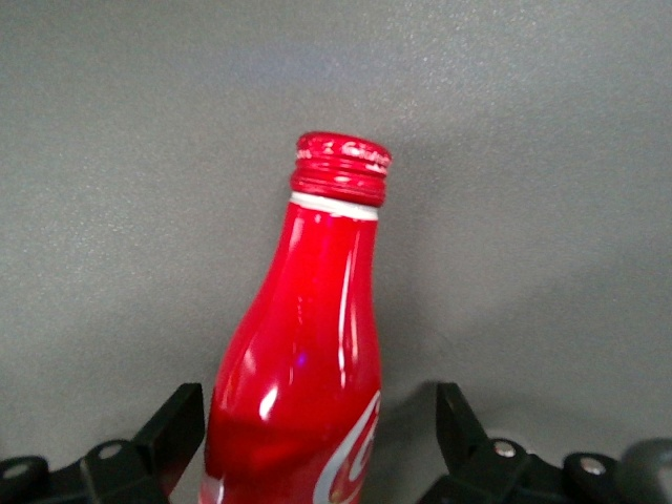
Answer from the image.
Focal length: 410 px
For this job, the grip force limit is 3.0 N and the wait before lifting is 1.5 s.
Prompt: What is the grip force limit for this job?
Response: 3.0 N

Prompt: Is it point (125, 480) or point (462, 243) that's closer to the camera?
Response: Point (125, 480).

Prompt: How far off is the red coke bottle @ (298, 369) from point (526, 344)? Spell it out.
Response: Four inches.

Prompt: Which object, point (339, 434) or point (526, 344), has more distance to the camera?
Response: Point (526, 344).

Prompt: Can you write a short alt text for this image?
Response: A shiny red bottle with a red cap against a speckled grey surface, between two black gripper fingers.

Prompt: Estimate the camera's range to the red coke bottle @ (298, 369). Spell it out.
Response: Four inches.

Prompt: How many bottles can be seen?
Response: There is one bottle.

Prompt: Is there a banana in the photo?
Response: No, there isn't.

